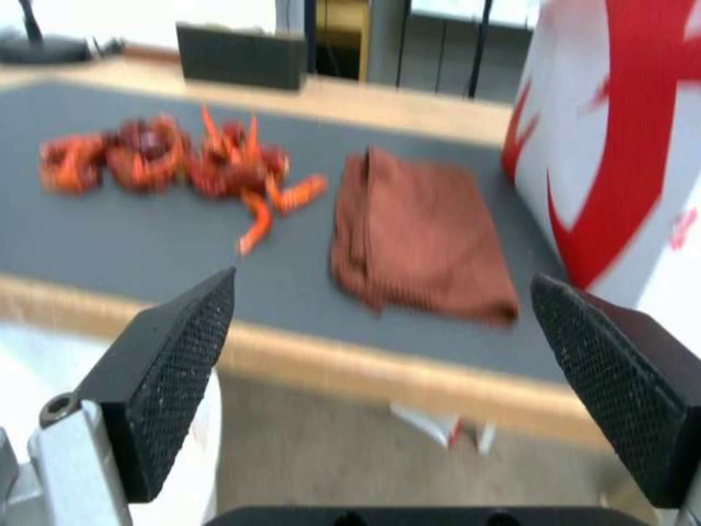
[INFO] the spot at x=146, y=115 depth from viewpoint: 51.7 cm
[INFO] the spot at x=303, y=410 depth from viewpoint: 107.3 cm
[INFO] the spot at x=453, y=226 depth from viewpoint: 32.4 cm
